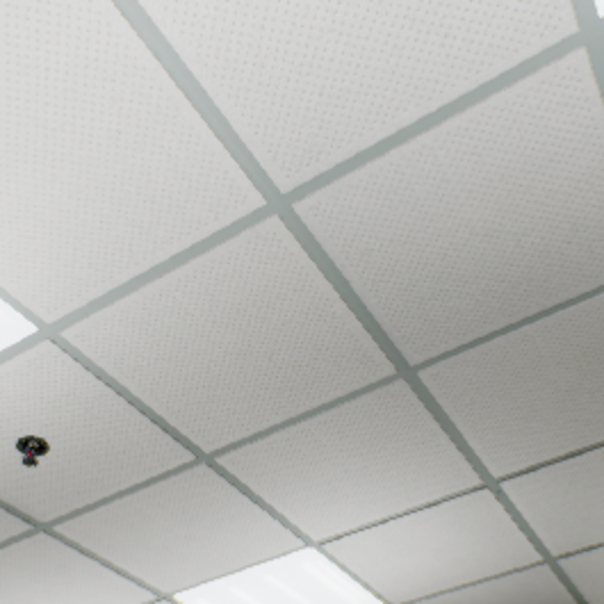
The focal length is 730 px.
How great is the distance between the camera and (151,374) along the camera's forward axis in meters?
2.85

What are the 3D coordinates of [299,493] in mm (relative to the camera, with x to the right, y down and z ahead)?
(-21, 944, 3531)

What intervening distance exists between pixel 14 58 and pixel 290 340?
4.51ft

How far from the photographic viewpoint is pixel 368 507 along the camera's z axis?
12.0ft

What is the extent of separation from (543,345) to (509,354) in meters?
0.13

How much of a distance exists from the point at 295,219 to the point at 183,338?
2.18 ft

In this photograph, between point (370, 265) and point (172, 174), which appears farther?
point (370, 265)

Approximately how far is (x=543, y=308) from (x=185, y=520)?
6.62 feet

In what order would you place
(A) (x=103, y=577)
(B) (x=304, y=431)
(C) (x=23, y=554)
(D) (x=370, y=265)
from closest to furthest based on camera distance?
(D) (x=370, y=265), (B) (x=304, y=431), (C) (x=23, y=554), (A) (x=103, y=577)

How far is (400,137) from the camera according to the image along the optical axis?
2.25m

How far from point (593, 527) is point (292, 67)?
315cm

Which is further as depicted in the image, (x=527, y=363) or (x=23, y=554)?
(x=23, y=554)

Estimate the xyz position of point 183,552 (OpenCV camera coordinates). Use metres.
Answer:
(-0.65, 1.36, 3.84)

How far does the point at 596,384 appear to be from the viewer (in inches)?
124

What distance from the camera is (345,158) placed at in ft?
7.44

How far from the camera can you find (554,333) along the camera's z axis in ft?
9.54

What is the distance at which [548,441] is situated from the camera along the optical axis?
3.41 metres

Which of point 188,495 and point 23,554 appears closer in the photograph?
point 188,495

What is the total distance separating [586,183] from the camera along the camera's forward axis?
2.43 metres

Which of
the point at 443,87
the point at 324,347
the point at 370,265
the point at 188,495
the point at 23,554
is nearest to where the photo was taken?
the point at 443,87

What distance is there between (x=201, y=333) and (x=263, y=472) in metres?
0.97

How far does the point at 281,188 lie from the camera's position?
232 centimetres

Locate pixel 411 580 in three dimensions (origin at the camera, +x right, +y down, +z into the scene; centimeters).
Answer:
(63, 165, 427)
